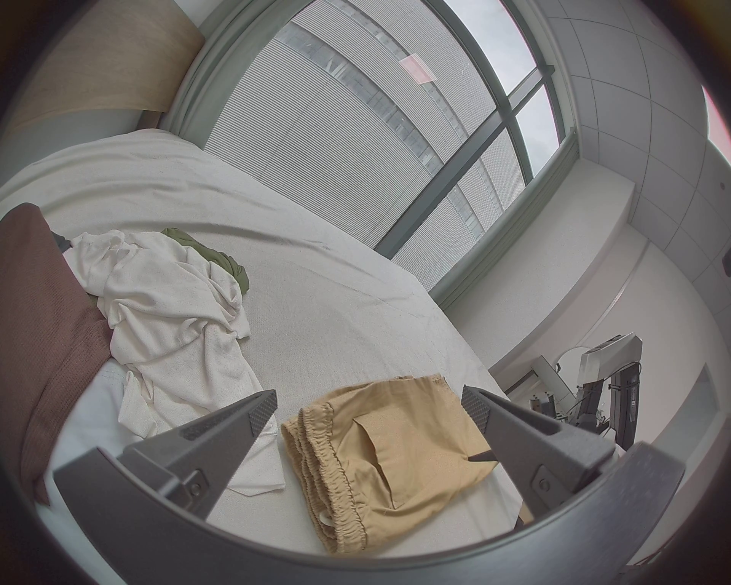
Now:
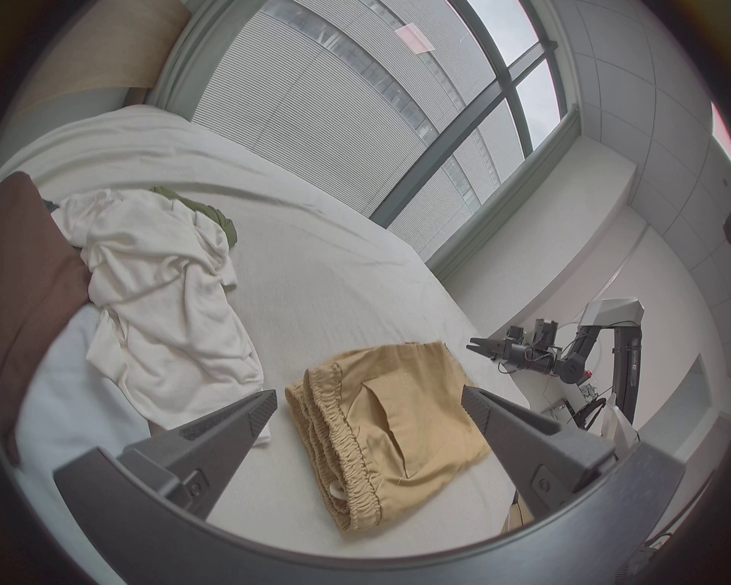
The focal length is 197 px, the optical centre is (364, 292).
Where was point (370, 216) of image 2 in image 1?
[376, 246]
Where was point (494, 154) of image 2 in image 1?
[495, 184]
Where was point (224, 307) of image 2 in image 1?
[241, 364]
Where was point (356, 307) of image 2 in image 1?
[362, 351]
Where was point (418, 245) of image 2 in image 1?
[422, 273]
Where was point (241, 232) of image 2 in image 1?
[253, 278]
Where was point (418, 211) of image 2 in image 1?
[422, 242]
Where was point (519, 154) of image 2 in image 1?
[520, 181]
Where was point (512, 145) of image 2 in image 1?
[513, 173]
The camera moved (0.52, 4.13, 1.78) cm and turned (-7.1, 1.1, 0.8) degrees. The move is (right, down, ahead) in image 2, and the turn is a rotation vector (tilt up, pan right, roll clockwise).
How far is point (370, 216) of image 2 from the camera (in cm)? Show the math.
Same point in image 1: (376, 246)
Lens distortion: small
Corrected for the turn = (376, 246) rotated by (7.1, -1.1, -0.8) degrees = (372, 219)
Disparity in y = 219 - 216 = 3 px, too small to triangulate
Depth by eye ~ 148.1 cm
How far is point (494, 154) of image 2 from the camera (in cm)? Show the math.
Same point in image 1: (495, 184)
Lens distortion: too large to triangulate
Depth by eye ~ 126.3 cm
